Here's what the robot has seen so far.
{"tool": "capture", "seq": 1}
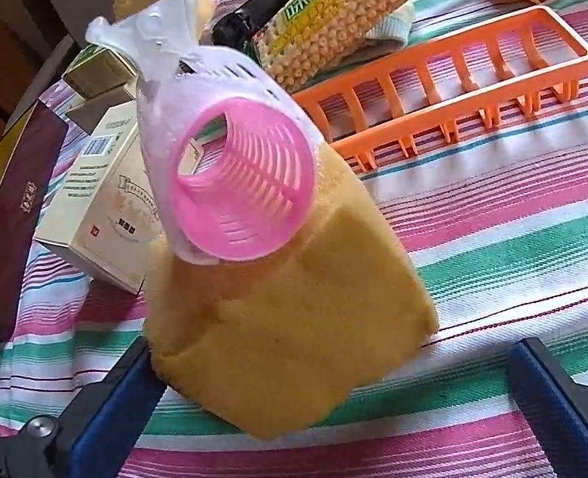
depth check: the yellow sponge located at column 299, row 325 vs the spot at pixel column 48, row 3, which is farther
The spot at pixel column 48, row 3.
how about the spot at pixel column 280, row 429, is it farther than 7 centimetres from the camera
Yep.
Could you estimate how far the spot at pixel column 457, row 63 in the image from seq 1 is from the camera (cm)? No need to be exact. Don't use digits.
Sixteen centimetres.
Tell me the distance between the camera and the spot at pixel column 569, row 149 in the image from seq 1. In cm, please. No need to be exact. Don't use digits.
Twelve centimetres.
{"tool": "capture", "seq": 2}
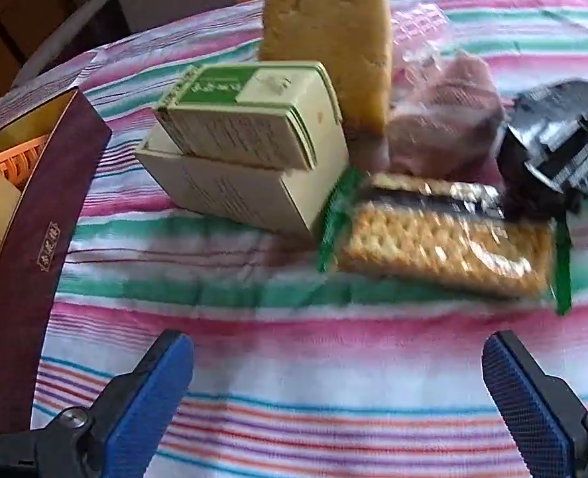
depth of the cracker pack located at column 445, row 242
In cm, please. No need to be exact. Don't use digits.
Fifteen centimetres.
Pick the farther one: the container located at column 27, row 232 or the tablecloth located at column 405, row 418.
The container.
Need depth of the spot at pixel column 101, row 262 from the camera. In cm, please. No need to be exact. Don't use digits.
Twenty-three centimetres.
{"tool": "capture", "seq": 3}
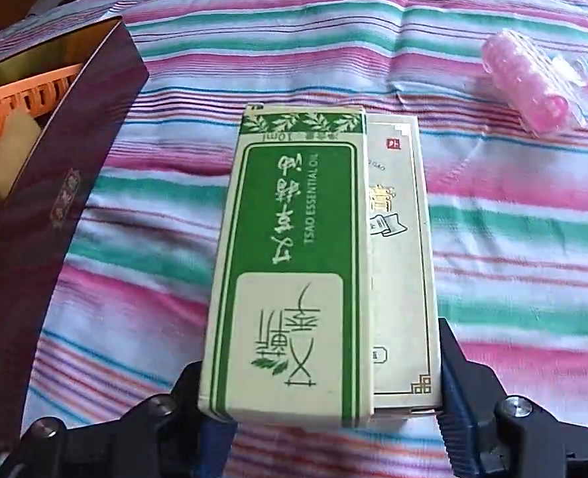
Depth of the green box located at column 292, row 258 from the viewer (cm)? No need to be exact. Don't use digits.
Nine centimetres.
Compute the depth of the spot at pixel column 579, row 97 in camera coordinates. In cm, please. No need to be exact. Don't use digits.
Nineteen centimetres.
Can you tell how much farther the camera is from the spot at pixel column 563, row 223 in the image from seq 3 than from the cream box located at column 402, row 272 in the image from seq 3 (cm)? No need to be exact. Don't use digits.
Five centimetres.
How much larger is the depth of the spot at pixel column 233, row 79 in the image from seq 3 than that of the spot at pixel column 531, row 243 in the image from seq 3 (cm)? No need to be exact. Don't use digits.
Ten centimetres.
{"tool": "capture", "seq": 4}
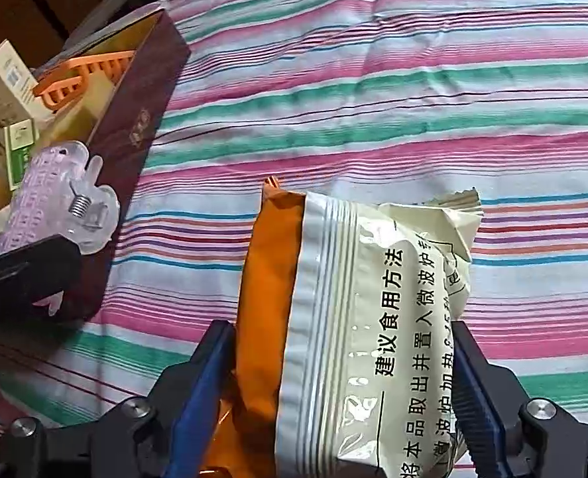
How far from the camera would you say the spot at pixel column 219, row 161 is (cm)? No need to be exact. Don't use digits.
Twenty-four centimetres.
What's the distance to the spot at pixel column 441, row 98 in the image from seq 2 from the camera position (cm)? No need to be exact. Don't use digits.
Seventeen centimetres.
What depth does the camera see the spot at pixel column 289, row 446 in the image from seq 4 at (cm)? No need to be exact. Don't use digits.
Eight centimetres.
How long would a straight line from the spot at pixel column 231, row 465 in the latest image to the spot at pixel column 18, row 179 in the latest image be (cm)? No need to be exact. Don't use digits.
Twenty-six centimetres.
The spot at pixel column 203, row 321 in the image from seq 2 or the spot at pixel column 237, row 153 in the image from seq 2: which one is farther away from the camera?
The spot at pixel column 203, row 321 in the image from seq 2.
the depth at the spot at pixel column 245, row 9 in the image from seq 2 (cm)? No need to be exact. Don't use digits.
Thirty-seven centimetres.
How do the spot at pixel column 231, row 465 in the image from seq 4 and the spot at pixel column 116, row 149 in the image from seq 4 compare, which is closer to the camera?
The spot at pixel column 231, row 465 in the image from seq 4.
